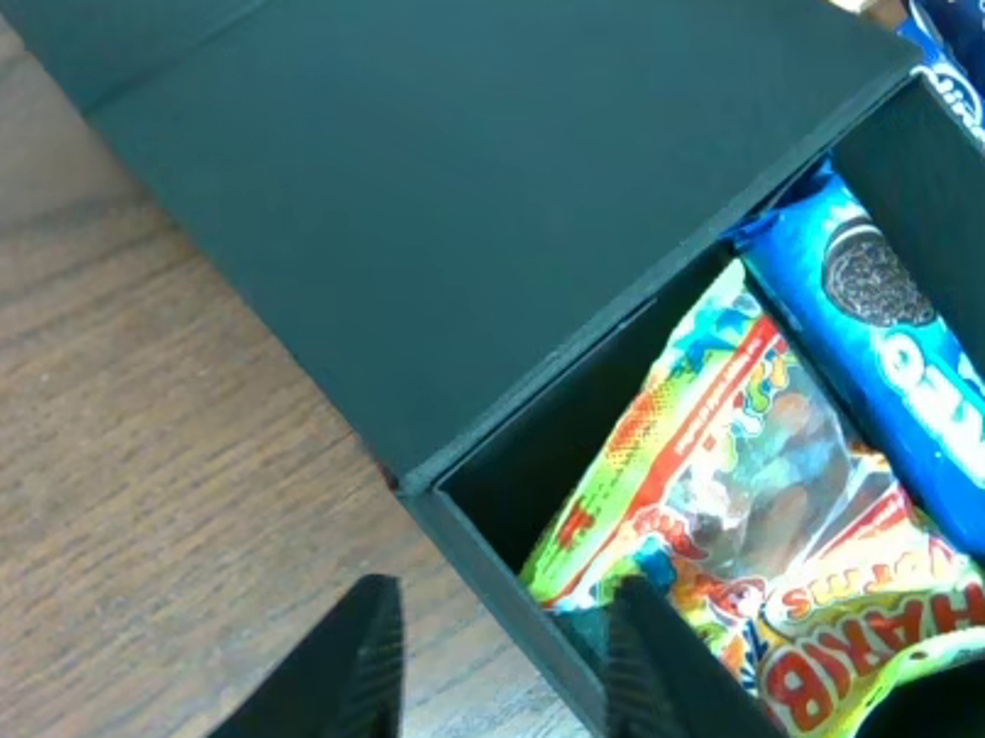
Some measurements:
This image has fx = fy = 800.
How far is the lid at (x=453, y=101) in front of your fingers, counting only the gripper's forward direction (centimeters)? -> 18.3
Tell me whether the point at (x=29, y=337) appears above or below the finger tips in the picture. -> above
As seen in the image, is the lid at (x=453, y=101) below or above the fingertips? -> above
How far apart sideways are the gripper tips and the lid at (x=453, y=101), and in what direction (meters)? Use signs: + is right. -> -0.014
